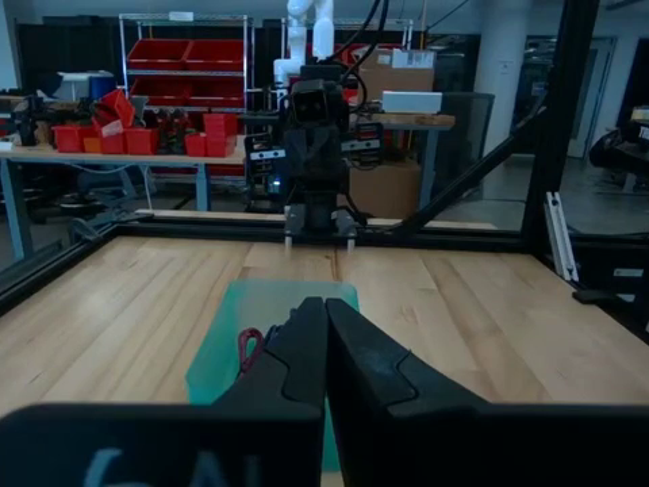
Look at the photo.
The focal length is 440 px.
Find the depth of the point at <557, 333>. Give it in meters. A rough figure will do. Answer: 0.52 m
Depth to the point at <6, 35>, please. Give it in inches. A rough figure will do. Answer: 166 in
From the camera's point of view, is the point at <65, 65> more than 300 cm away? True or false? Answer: true
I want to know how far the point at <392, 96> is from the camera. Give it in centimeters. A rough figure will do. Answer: 227 cm
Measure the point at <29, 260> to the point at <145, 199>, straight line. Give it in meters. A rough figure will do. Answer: 0.92 m
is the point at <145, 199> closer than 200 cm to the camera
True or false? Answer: false
